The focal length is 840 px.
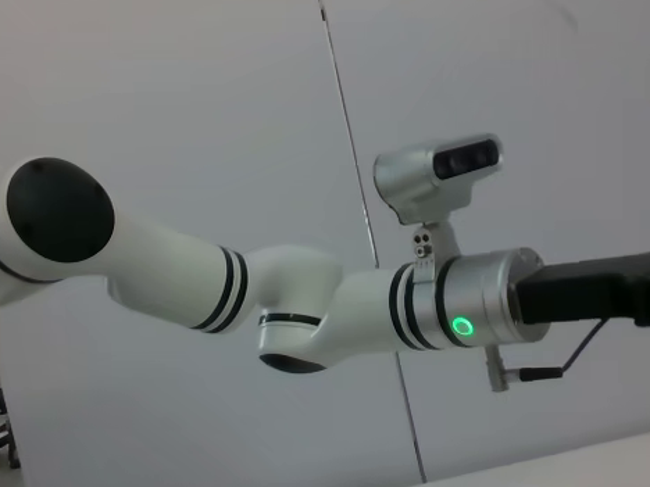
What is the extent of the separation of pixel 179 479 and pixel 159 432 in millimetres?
53

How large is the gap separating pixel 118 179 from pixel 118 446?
26.7cm

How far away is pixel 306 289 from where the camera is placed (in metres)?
0.561

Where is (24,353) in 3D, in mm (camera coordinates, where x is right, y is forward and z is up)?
(-297, 832, -109)

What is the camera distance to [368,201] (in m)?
0.843

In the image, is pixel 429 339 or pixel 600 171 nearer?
pixel 429 339

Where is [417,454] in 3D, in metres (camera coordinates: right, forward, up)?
(0.095, 0.862, -0.218)

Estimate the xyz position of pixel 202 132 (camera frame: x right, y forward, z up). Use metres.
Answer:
(-0.120, 0.829, 0.109)

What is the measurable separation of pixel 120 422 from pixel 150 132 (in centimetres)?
29.1

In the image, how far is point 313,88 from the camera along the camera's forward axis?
83.5 cm

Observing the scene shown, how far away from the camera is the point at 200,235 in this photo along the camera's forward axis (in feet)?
2.733

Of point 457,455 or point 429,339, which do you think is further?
point 457,455

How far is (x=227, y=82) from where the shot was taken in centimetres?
82.9

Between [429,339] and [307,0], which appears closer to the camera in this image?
[429,339]

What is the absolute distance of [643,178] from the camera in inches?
34.08

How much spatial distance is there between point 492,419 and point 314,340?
37.2 cm

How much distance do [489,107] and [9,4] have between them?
473mm

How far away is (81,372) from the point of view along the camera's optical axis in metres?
0.836

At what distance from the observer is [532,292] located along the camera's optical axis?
0.478 m

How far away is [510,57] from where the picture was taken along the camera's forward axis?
0.849 meters

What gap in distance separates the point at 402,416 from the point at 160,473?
252 mm
